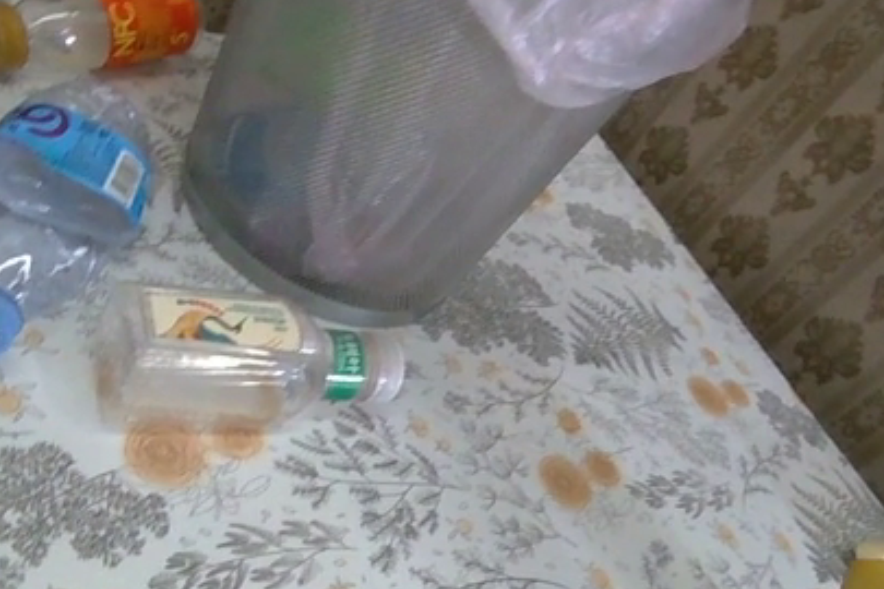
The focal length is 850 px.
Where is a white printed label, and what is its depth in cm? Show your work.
Pixel: (186, 319)
Edge pixels: (150, 314), (298, 327)
Size in pixels = √((298 - 150)² + (327 - 314)²) = 149 px
Real size ≈ 7.6 cm
Distance from the camera = focal length × real size / size in pixels = 850 × 7.6 / 149 = 43.4 cm
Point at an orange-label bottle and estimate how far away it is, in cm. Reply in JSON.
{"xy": [151, 9], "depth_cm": 58.8}
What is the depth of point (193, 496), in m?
0.414
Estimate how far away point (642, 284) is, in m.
0.777
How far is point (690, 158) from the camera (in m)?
0.939
